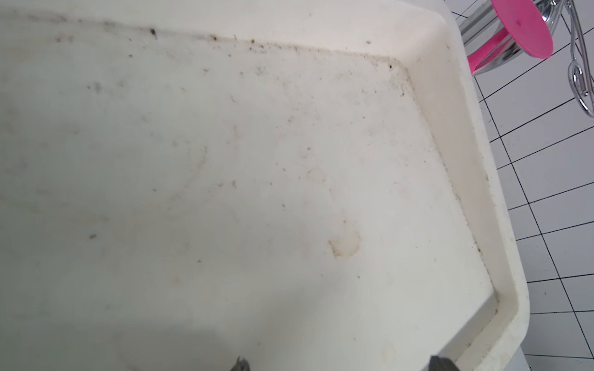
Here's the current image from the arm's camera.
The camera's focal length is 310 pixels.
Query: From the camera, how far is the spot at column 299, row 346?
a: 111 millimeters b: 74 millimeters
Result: a: 111 millimeters
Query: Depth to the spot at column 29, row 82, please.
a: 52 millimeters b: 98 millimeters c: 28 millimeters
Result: b: 98 millimeters
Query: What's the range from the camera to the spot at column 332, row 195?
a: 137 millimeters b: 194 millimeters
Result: a: 137 millimeters
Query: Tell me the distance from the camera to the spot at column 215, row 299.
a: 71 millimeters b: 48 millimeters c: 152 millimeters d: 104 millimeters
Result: d: 104 millimeters
